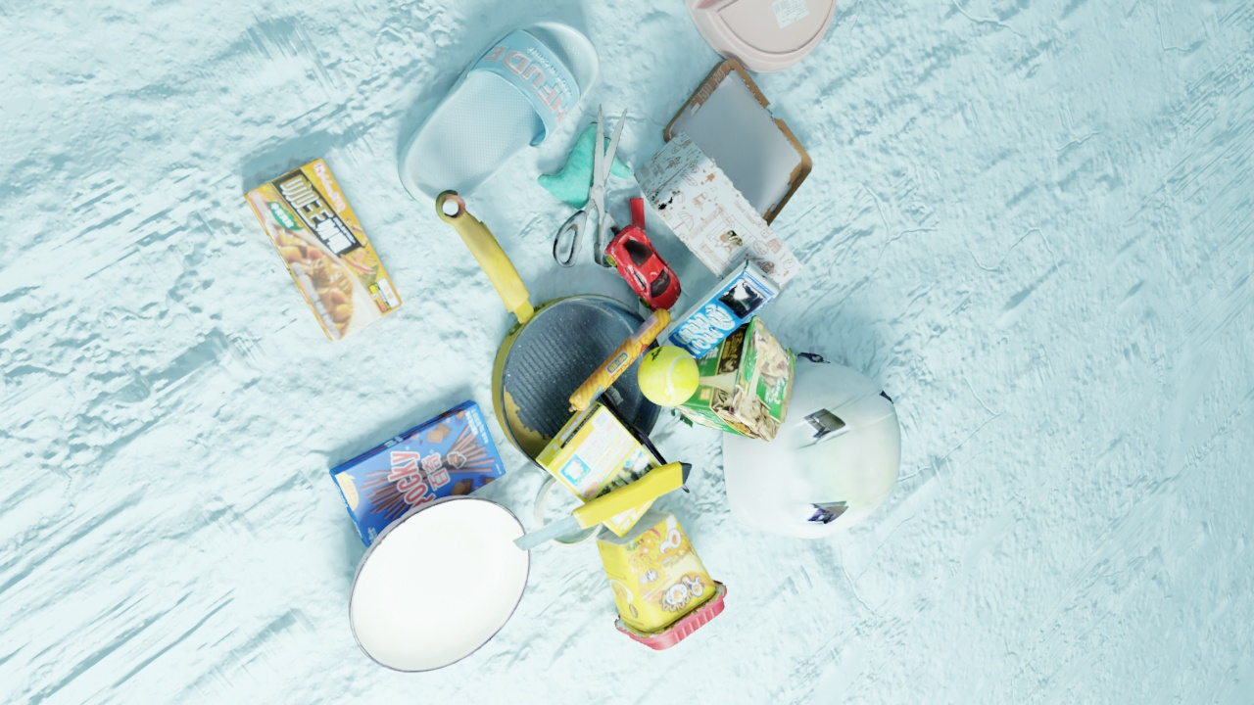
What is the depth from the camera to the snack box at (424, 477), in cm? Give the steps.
Edge pixels: (346, 507), (490, 435)
Real size across the view: about 16.0 cm
Apparent size = sqrt((490 - 346)^2 + (507 - 435)^2) = 161 px
Focal length: about 900 px
Depth = focal length * real size / apparent size = 900 * 16.0 / 161 = 89.4 cm
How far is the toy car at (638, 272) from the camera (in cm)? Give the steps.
Edge pixels: (617, 232), (671, 307)
Real size across the view: about 10.0 cm
Apparent size = sqrt((671 - 617)^2 + (307 - 232)^2) = 92 px
Depth = focal length * real size / apparent size = 900 * 10.0 / 92 = 97.8 cm
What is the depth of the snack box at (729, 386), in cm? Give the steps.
Edge pixels: (760, 318), (712, 428)
Real size across the view: about 13.4 cm
Apparent size = sqrt((760 - 712)^2 + (428 - 318)^2) = 120 px
Depth = focal length * real size / apparent size = 900 * 13.4 / 120 = 100.5 cm
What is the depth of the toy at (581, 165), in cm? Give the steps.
Edge pixels: (558, 199), (615, 155)
Real size across the view: about 7.6 cm
Apparent size = sqrt((615 - 558)^2 + (199 - 155)^2) = 72 px
Depth = focal length * real size / apparent size = 900 * 7.6 / 72 = 95.0 cm
